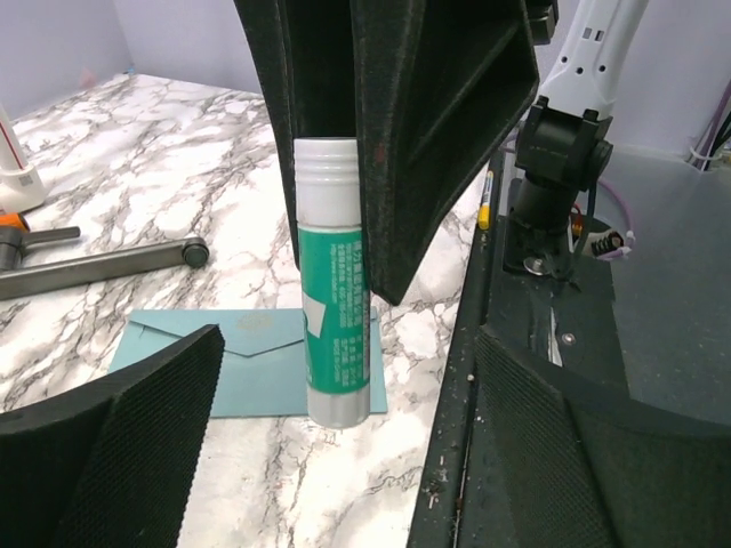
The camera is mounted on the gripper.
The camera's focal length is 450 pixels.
distance from camera to the glue stick at x=336, y=296 ... 4.6 inches
